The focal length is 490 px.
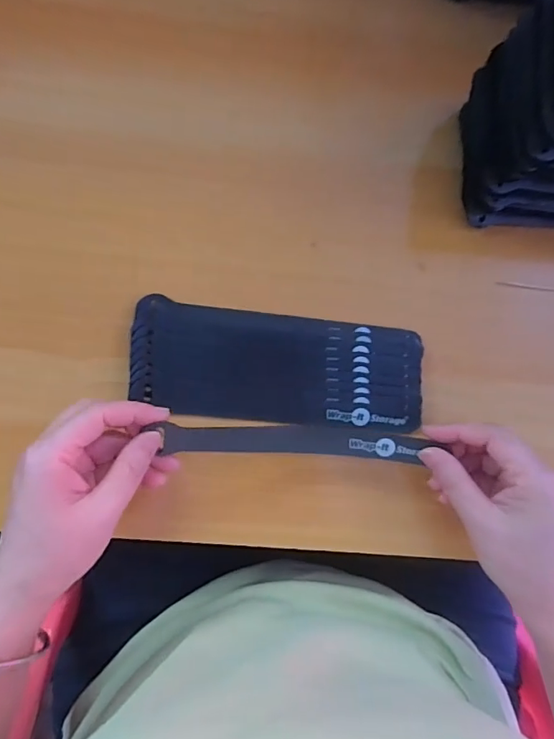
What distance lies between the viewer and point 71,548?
260 mm

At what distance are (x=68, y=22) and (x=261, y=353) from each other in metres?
0.29

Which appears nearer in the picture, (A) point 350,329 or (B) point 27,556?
(B) point 27,556

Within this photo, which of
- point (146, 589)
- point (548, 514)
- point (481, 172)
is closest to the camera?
point (548, 514)

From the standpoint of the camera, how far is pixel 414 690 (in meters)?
0.24

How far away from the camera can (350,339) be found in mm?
349

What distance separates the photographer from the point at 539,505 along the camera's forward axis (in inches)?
11.14

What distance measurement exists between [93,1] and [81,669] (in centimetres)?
51.1

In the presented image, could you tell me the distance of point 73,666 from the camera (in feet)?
1.27

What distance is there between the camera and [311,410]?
343mm

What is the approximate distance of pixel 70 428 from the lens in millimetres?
262

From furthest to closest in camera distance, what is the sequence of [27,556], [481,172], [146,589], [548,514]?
1. [146,589]
2. [481,172]
3. [548,514]
4. [27,556]

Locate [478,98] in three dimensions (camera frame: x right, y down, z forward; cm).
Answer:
(14.0, -18.8, 34.2)

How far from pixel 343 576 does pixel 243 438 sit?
148 mm

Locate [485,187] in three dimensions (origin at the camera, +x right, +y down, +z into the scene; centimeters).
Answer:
(14.0, -12.2, 33.1)

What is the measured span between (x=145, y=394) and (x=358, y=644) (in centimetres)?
20.1

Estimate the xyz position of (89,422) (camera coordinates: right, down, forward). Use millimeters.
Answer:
(-102, 29, 269)

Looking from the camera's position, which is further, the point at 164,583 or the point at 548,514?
the point at 164,583

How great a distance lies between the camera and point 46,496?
253 mm

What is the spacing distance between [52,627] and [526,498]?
332 millimetres

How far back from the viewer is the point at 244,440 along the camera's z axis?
32.7cm

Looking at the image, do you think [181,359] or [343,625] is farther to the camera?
[181,359]

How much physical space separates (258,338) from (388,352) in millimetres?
93
